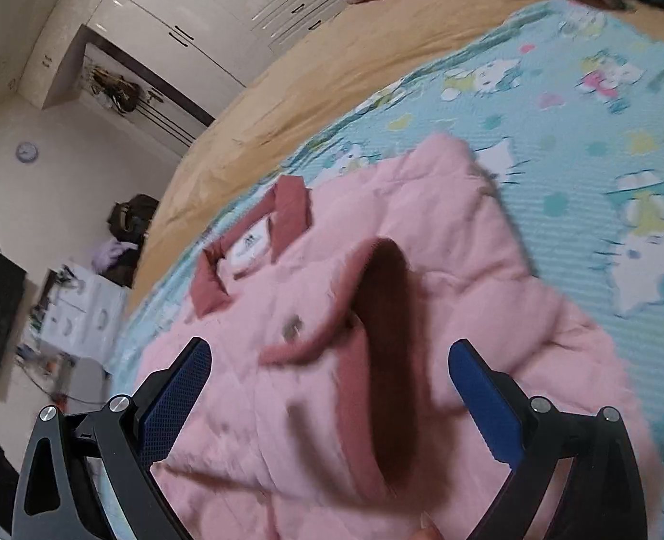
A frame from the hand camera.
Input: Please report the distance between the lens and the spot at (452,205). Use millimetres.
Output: 179mm
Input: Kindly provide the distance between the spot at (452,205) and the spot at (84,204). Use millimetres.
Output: 2738mm
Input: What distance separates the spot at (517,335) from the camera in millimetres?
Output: 133mm
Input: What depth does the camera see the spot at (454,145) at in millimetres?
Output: 203mm
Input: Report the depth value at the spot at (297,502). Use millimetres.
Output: 177mm
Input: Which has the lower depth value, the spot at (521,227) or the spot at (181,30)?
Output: the spot at (521,227)
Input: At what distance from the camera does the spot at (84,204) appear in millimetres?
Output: 1780mm
